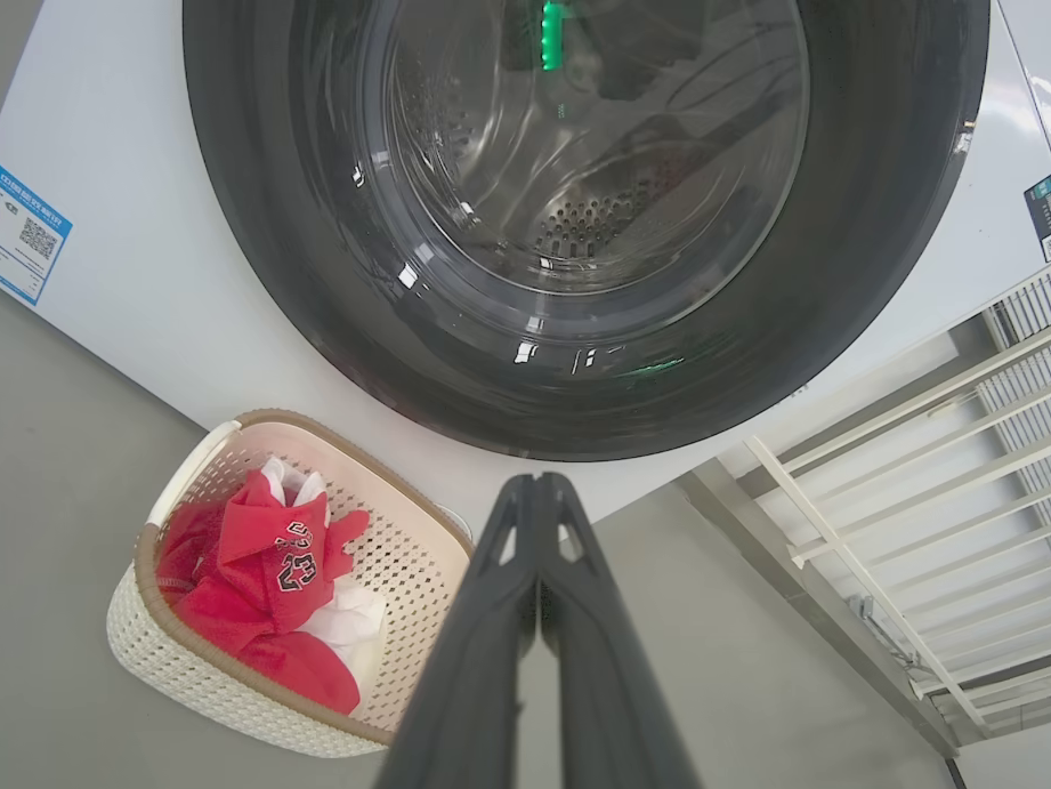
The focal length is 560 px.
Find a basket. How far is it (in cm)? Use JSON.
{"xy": [411, 549], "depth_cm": 56.3}
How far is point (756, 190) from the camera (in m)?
0.38
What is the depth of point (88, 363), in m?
0.51
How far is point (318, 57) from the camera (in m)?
0.34
